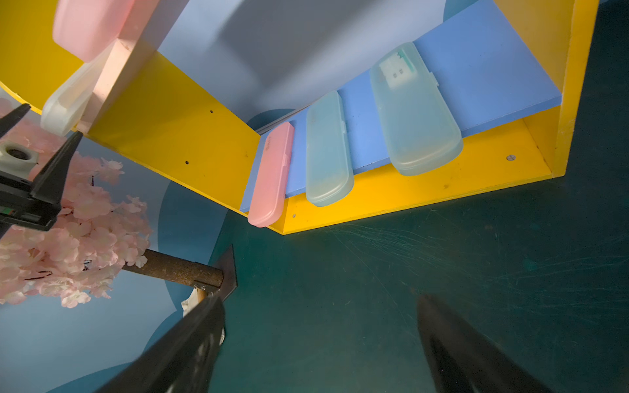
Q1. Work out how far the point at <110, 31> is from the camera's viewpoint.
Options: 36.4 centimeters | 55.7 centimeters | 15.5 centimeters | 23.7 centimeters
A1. 15.5 centimeters

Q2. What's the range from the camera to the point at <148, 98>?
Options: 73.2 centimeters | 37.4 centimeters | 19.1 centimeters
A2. 37.4 centimeters

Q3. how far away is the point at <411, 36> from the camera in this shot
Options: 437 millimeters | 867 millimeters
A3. 437 millimeters

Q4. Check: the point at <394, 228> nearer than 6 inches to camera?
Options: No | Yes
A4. No

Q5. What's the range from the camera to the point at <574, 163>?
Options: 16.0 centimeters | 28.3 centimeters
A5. 28.3 centimeters

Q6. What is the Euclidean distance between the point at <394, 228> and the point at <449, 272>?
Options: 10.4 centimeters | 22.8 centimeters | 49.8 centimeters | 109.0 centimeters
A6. 10.4 centimeters

